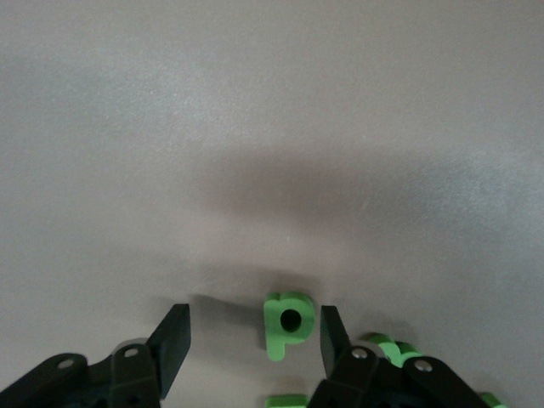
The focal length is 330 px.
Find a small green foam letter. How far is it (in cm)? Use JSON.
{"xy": [290, 314], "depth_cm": 16.2}
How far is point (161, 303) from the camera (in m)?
0.164
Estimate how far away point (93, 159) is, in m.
0.152
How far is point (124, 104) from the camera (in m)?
0.147
